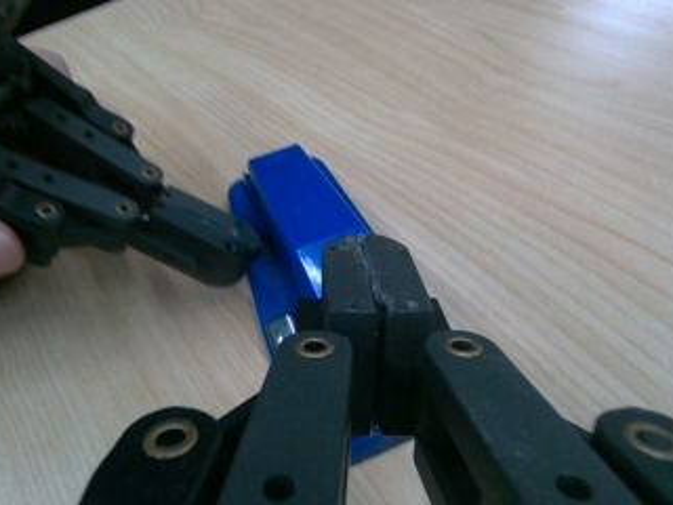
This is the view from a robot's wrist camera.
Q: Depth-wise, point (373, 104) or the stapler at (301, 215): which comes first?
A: The stapler at (301, 215)
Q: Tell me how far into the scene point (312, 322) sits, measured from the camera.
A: 8.4 centimeters
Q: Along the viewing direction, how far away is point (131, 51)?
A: 33.5 centimeters
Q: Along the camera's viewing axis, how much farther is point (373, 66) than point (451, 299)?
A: 11.1 centimeters
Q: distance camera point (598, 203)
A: 19.8 centimeters
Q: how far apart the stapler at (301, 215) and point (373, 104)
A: 12.3 centimeters
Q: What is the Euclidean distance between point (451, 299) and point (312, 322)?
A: 10.3 centimeters
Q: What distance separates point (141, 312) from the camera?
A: 18.6 centimeters
